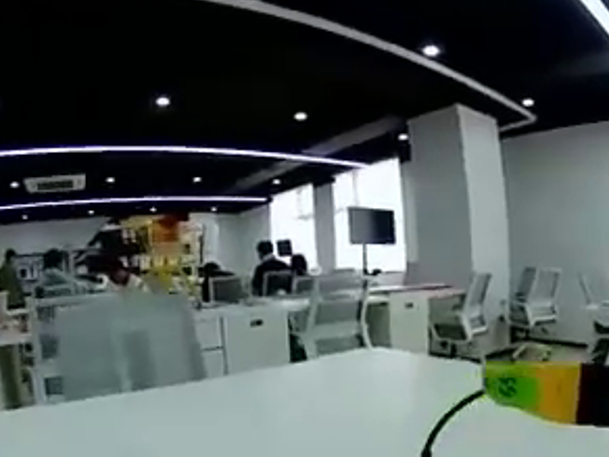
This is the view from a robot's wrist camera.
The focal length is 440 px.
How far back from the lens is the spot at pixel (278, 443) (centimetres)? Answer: 50.6cm, roughly.
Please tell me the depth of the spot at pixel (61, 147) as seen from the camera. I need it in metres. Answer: Looks like 4.287m.
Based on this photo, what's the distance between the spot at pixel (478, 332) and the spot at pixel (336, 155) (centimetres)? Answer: Close to 335.4cm.
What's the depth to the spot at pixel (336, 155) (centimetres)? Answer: I'd estimate 589.5cm.
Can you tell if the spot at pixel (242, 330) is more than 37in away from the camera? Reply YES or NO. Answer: YES
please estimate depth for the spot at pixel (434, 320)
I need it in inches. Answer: Roughly 135.0in.
